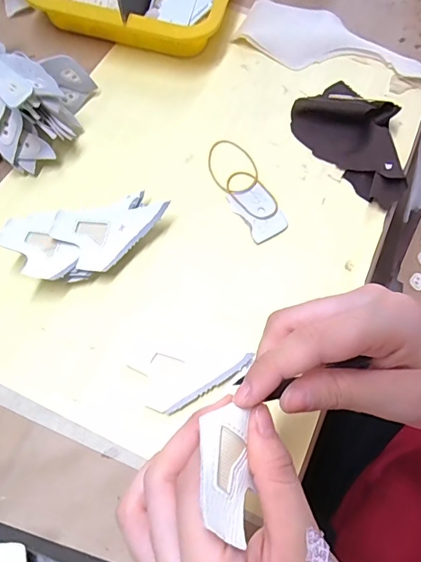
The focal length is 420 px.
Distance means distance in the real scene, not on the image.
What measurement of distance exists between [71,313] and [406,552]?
28.0 cm

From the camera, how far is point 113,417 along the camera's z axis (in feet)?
0.98

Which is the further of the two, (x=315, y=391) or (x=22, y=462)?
(x=22, y=462)

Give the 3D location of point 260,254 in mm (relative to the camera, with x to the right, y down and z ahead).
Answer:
(42, -22, 353)

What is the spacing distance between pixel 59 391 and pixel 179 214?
170 millimetres

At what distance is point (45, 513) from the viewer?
0.27 metres

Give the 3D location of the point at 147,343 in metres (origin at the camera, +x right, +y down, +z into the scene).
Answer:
(-0.047, 0.047, 0.317)

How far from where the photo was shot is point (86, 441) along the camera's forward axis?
0.29m

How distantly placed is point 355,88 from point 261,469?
39.6cm

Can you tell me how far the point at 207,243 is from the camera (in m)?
0.36

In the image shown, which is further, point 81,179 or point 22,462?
point 81,179

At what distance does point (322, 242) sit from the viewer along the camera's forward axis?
14.17 inches

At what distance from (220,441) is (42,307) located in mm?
211

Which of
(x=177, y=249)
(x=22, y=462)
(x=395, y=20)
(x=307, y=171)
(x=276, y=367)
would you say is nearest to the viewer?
(x=276, y=367)

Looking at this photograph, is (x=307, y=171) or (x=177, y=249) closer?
(x=177, y=249)

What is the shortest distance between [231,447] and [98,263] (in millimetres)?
194

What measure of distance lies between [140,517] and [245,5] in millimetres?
507

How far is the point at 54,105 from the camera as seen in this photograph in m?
0.35

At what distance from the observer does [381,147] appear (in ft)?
1.26

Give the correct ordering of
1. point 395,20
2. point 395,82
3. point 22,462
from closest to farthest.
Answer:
point 22,462 → point 395,82 → point 395,20

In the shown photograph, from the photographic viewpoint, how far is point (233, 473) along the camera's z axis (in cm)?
17.3

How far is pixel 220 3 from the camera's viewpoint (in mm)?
423

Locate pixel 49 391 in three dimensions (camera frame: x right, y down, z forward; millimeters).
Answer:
(-115, 79, 303)
